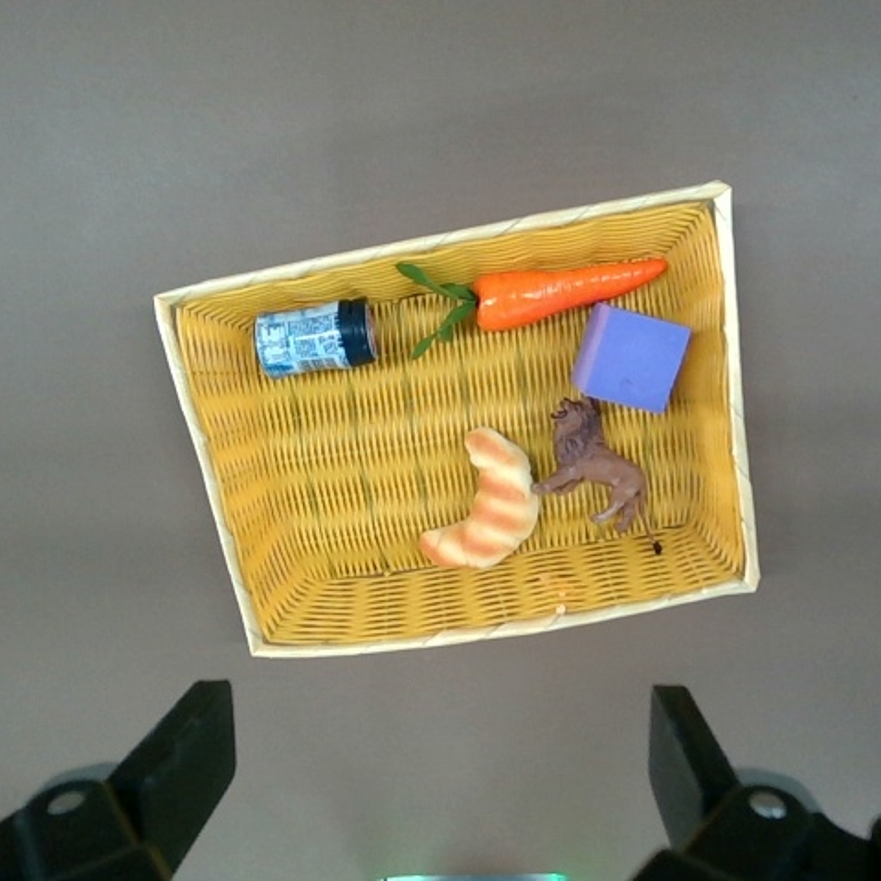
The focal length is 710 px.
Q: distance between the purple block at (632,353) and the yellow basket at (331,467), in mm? Roughly 252 mm in a straight line.
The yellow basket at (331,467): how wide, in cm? I'd put it at 38.3 cm.
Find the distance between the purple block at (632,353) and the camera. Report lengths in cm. Estimated at 48.2 cm.
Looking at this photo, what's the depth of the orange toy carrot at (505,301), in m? Somewhere near 0.500 m.
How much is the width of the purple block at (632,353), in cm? 6.8 cm, roughly.
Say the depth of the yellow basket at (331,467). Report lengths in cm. Maybe 56.6 cm.
